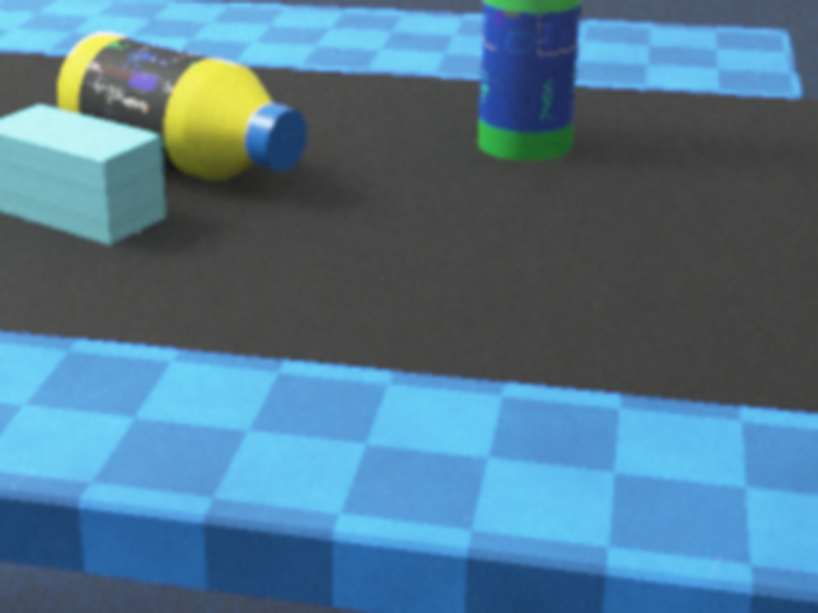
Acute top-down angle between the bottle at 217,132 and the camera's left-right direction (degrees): 36 degrees
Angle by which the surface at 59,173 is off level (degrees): 90 degrees
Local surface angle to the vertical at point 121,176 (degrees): 0 degrees
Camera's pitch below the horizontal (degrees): 27 degrees
